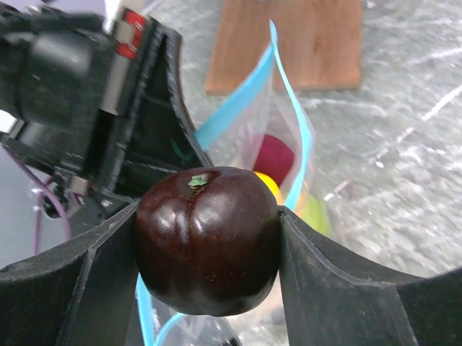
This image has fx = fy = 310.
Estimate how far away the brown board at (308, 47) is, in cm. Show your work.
Physical size ≈ 22.0 cm
Endpoints: (214, 47), (360, 47)
Size in pixels = 360 - 214 = 146 px
Distance from the camera = focal length · physical size / size in pixels = 310 · 22.0 / 146 = 46.7 cm
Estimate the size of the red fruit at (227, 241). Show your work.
Physical size ≈ 5.8 cm
Endpoints: (133, 241), (280, 241)
Size in pixels = 280 - 133 = 147 px
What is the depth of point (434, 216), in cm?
33.0
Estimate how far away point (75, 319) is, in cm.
7.7
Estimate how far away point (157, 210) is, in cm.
11.8
